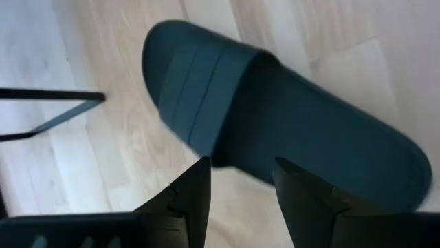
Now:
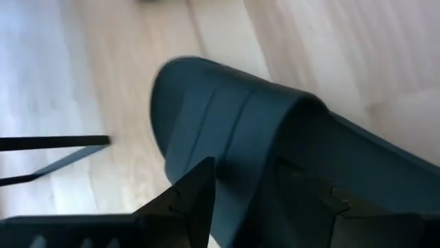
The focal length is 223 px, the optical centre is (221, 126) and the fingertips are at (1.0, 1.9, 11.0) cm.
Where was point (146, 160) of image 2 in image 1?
[139, 114]
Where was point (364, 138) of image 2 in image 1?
[314, 91]
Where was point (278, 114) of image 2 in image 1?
[240, 68]
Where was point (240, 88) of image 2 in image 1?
[215, 44]
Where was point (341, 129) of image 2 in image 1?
[293, 81]
